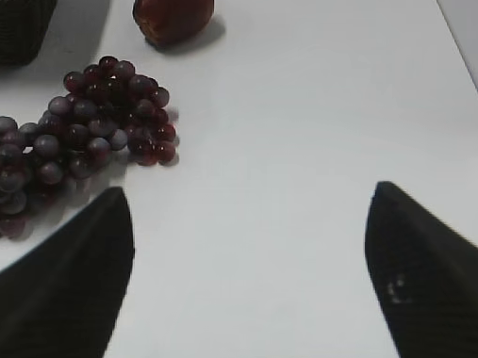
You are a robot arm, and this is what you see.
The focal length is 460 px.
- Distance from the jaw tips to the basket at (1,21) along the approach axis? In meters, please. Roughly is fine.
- 0.30m.
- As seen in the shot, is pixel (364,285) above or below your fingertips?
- Below.
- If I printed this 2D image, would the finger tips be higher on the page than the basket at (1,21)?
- No.
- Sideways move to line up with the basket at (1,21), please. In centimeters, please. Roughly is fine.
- 21cm to the left.
